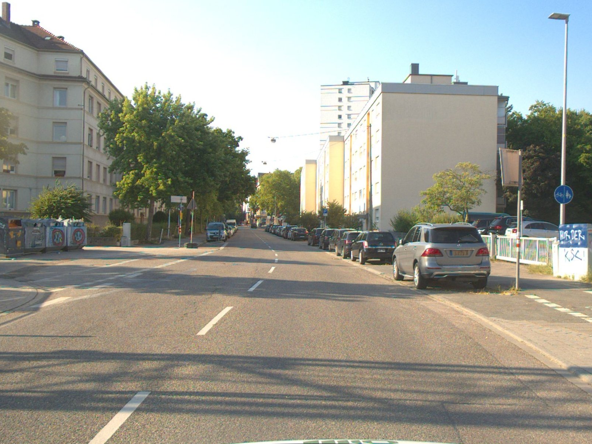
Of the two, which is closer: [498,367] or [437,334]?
[498,367]

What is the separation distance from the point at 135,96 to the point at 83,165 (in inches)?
597

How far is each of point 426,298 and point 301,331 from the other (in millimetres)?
6076

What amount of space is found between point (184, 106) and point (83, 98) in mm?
14716

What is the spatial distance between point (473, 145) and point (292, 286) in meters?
51.4

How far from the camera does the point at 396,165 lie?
6263cm

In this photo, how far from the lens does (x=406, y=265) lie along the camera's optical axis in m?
17.9

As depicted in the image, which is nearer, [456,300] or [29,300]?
[29,300]

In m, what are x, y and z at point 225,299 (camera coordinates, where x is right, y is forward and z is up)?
(-1.51, 12.79, -1.57)

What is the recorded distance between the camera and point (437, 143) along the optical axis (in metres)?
62.8

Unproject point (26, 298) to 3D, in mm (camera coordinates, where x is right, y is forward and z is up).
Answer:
(-5720, 12935, -1553)

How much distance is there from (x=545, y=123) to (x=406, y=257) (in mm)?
52708

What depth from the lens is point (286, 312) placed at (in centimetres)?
1087

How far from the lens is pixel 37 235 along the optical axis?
97.6ft

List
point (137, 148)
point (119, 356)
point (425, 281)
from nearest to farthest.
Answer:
point (119, 356) → point (425, 281) → point (137, 148)

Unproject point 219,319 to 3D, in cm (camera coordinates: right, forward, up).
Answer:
(-125, 991, -153)

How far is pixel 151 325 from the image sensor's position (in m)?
9.36

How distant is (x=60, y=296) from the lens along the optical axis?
43.0 ft

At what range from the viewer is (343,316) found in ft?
34.9

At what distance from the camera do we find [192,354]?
7.19 meters

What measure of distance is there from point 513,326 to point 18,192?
51.1 meters

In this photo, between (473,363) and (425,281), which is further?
(425,281)

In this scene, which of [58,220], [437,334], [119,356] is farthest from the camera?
[58,220]
